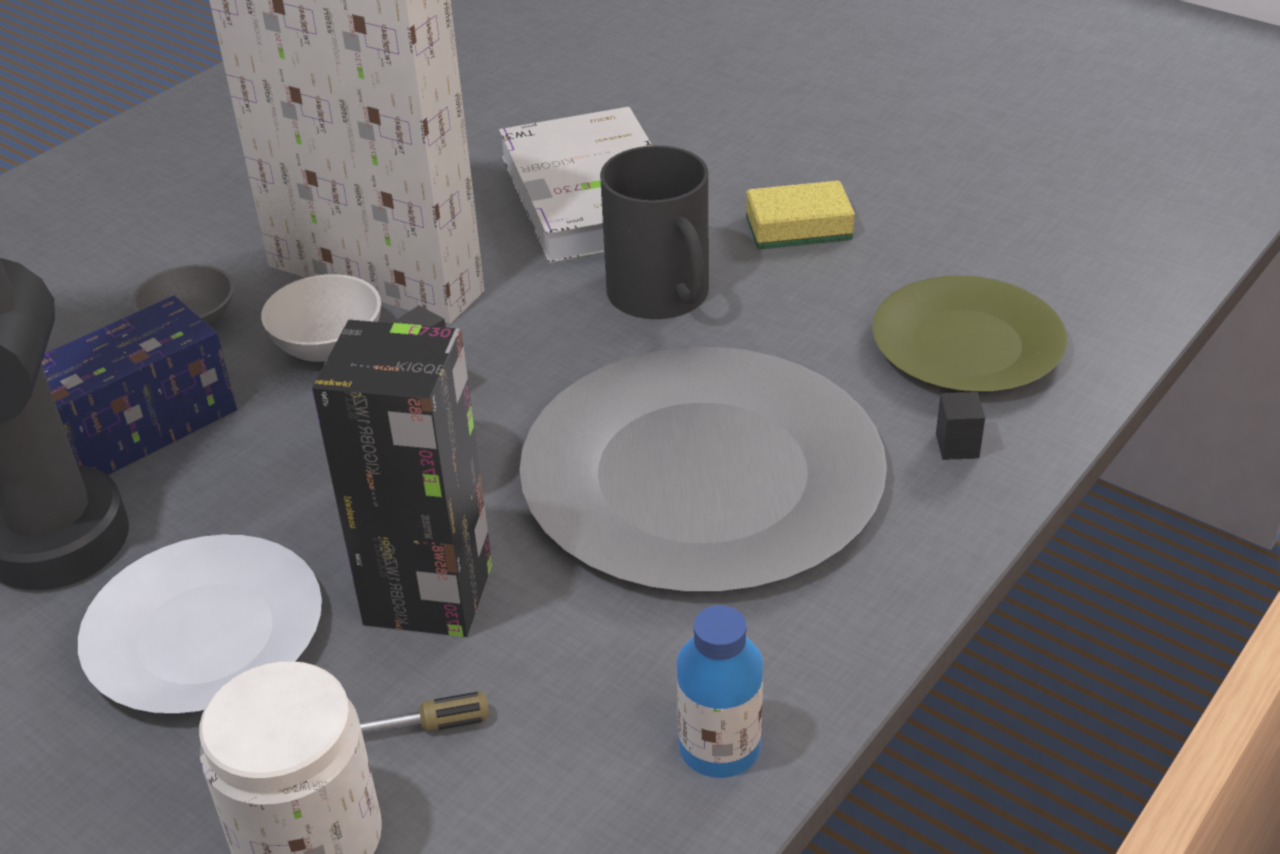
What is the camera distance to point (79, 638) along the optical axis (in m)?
1.022

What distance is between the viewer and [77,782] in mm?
955

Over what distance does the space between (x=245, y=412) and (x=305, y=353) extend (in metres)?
0.065

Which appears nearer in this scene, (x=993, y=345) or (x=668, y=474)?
(x=668, y=474)

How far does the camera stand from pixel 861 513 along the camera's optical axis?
43.02 inches

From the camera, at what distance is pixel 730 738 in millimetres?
919

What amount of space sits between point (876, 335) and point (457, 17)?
73.2 centimetres

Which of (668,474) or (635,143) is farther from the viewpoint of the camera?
(635,143)

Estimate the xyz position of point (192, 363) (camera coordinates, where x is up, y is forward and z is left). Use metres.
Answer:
(0.048, 1.171, 0.335)

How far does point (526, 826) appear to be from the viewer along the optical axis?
921mm

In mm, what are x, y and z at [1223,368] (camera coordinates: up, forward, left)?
(72, 1931, -719)

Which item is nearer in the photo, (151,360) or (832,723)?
(832,723)

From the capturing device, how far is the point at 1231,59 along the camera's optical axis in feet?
5.266

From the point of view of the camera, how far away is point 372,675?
1.013m

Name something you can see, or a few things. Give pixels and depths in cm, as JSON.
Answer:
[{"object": "screwdriver", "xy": [436, 714], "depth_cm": 96.4}]

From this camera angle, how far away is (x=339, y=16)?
115.4 cm

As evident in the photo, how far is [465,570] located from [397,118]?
1.236 ft

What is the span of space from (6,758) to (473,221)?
55.1 centimetres
